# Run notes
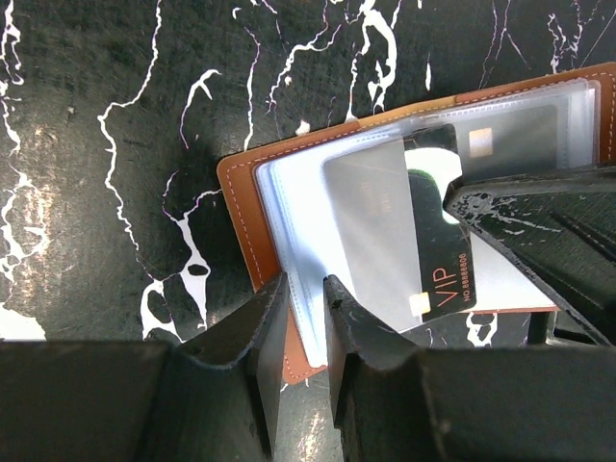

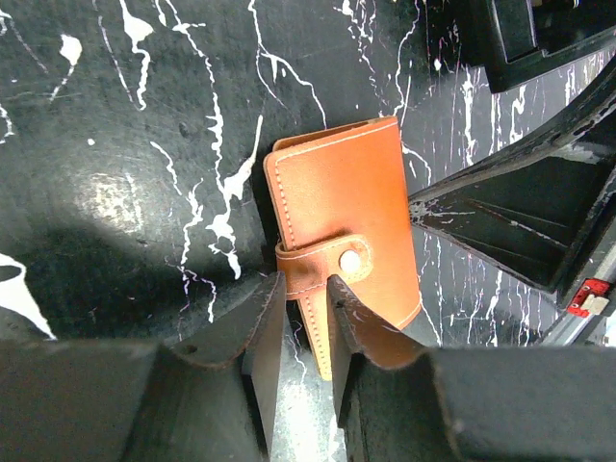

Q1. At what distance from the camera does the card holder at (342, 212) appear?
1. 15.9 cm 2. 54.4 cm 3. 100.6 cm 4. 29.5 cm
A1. 1.

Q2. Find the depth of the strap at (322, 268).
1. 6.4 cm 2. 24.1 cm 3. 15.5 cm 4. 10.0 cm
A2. 3.

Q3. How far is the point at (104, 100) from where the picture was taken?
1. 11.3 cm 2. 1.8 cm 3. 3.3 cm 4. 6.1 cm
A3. 1.

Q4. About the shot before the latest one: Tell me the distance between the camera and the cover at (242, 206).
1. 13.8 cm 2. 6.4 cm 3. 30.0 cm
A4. 1.

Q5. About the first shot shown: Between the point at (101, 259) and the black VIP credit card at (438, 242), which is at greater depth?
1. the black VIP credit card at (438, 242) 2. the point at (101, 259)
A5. 1.

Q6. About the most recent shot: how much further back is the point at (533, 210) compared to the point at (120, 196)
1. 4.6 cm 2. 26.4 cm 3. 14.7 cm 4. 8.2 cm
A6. 1.

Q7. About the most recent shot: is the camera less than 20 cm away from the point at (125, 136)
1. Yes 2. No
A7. 1.

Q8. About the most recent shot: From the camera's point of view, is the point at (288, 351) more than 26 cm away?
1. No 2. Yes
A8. 1.

